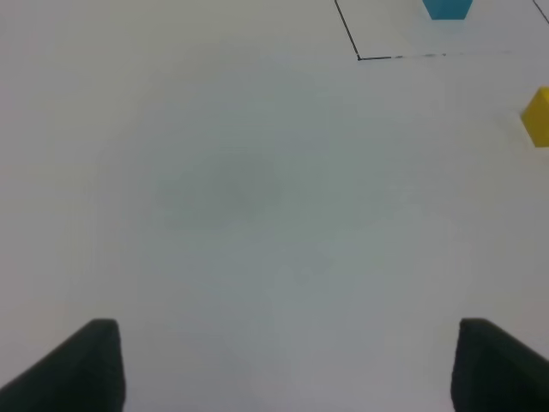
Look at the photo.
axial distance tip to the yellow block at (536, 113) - 14 in
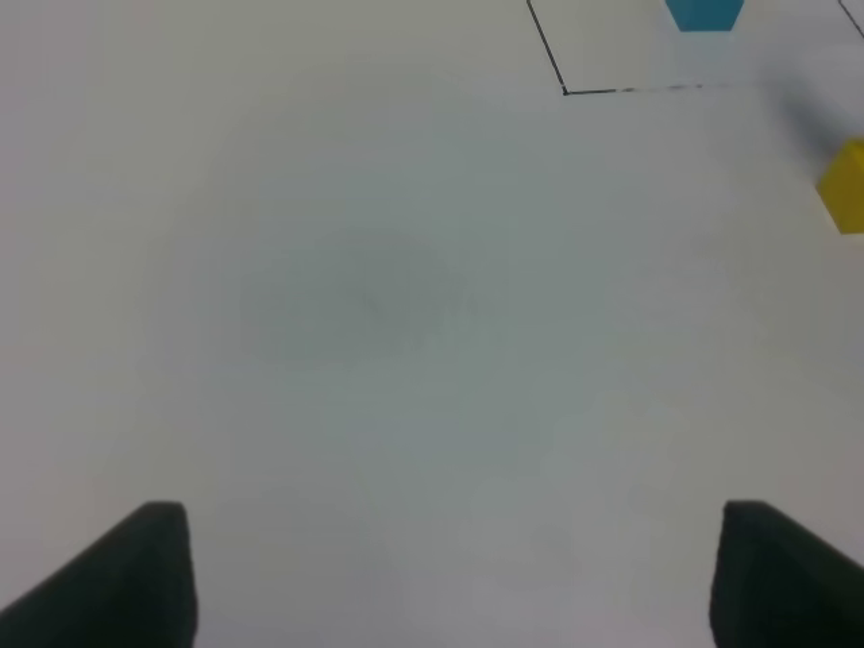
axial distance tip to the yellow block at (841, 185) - 14 in
